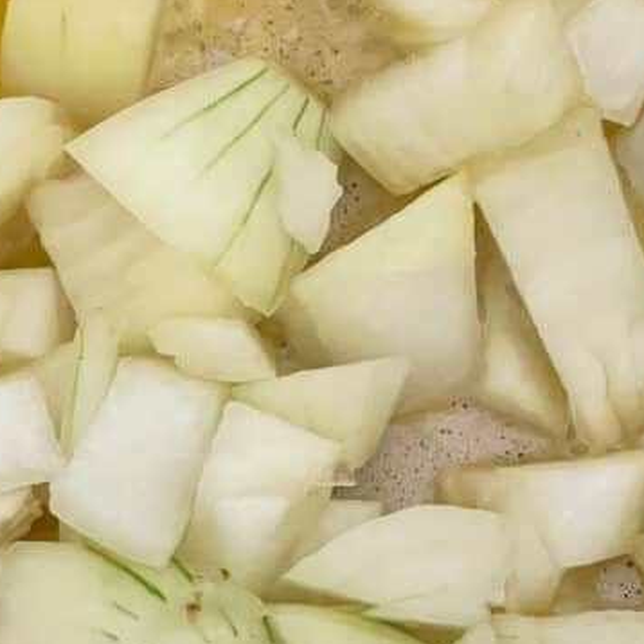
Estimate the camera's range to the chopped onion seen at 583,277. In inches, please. ~12.6 inches
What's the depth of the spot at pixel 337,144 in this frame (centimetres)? ~32.7 centimetres
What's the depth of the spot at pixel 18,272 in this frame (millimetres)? ~317 millimetres
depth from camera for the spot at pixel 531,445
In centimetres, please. ~32.6 centimetres
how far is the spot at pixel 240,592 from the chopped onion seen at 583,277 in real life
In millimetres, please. ~50 millimetres
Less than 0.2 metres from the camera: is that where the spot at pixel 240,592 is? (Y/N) N
